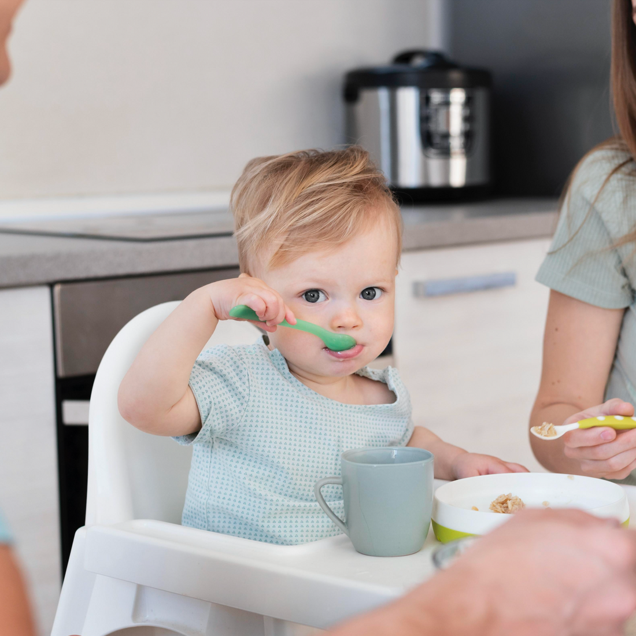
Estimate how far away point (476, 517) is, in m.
1.31
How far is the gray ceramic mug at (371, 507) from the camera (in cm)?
125.0
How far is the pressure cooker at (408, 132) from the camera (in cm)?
242.3
